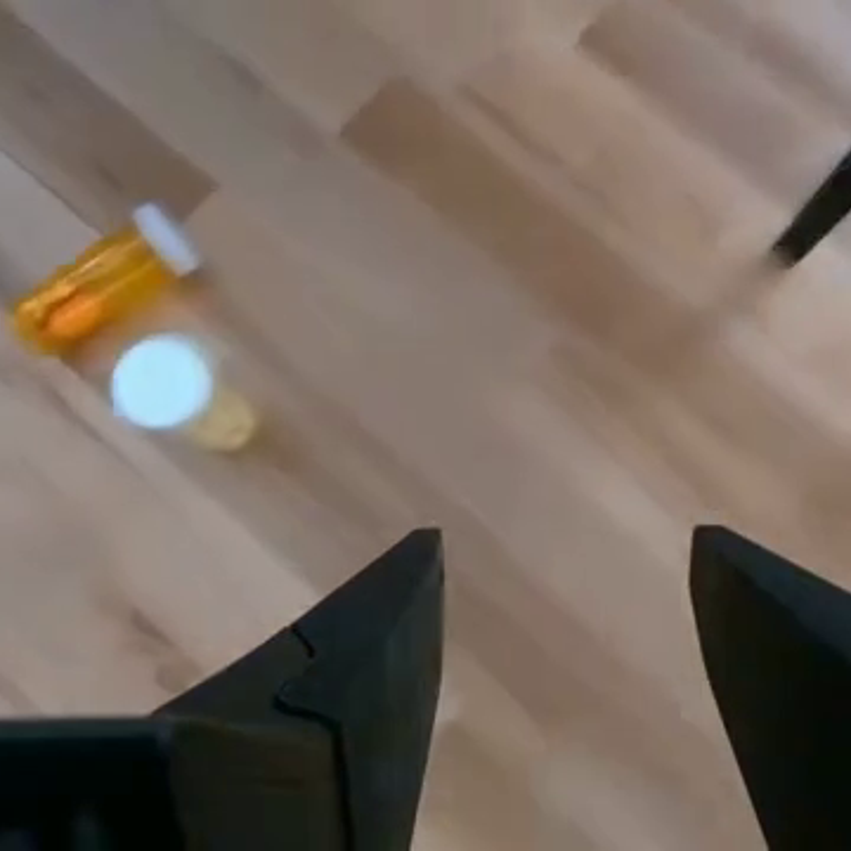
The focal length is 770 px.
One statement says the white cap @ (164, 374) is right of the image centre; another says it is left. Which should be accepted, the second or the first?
the second
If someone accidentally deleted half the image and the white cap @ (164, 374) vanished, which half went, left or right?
left
